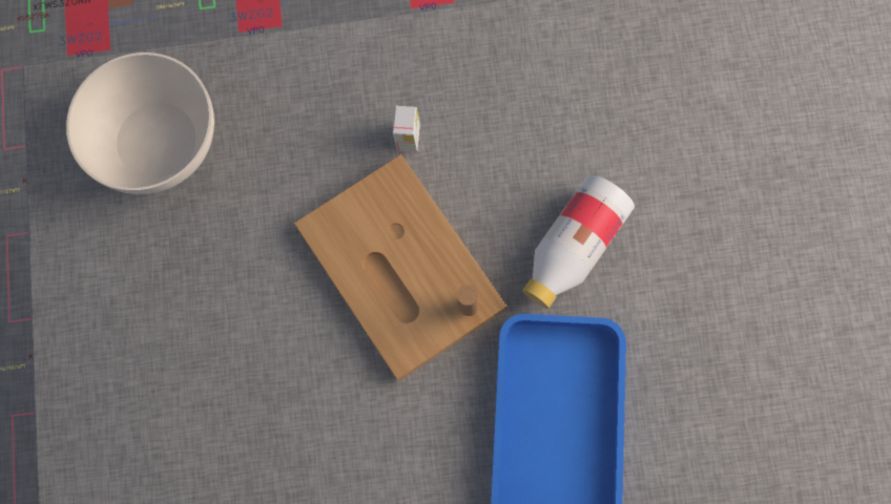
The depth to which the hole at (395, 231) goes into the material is 0.4 centimeters.
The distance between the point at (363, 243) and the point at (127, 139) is 27.0 centimeters.
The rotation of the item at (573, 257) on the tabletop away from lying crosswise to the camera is 55 deg.
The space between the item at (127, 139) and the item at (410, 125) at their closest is 17.5 centimeters.
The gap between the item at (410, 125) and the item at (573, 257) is 15.8 centimeters.
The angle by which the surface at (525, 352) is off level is 0 deg.
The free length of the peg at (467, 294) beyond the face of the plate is 5.3 centimeters.
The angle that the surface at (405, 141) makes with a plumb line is 0 deg.
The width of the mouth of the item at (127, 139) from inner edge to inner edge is 13.7 centimeters.
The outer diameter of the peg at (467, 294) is 1.9 centimeters.
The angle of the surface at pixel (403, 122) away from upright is 90 deg.
